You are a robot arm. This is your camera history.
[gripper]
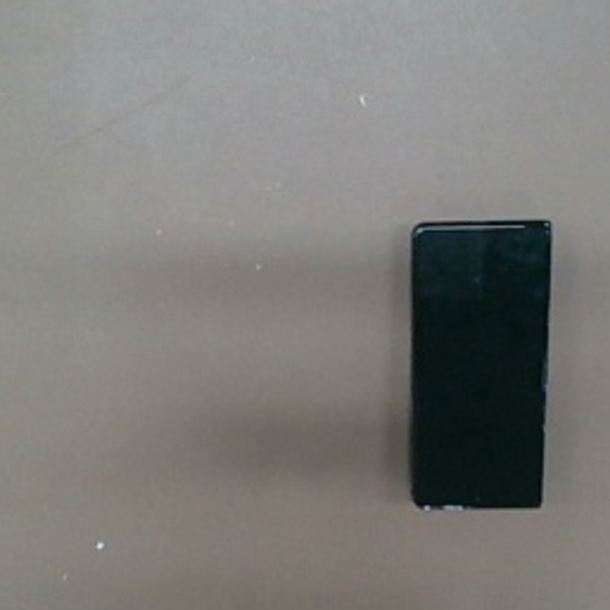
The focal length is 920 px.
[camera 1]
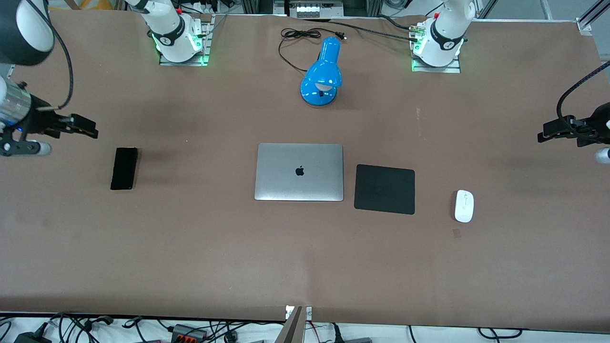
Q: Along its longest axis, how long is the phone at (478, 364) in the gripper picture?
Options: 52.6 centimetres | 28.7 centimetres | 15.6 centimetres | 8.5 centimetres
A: 15.6 centimetres
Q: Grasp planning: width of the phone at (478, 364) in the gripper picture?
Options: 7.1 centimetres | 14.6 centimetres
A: 7.1 centimetres
